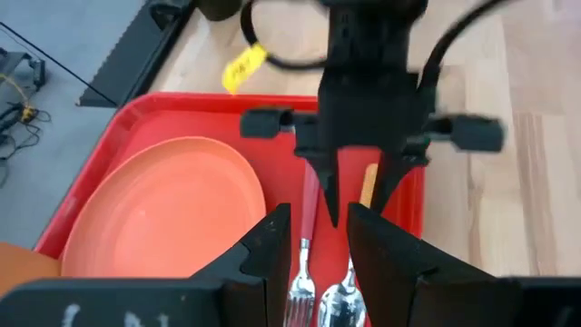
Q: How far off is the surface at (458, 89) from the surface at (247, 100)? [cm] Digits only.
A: 27.4
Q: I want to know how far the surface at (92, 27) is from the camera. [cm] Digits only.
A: 250.8
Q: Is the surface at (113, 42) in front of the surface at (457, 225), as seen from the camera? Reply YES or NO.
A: NO
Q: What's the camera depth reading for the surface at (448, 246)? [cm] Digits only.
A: 28.3
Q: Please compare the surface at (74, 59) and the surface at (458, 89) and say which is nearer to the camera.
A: surface at (458, 89)
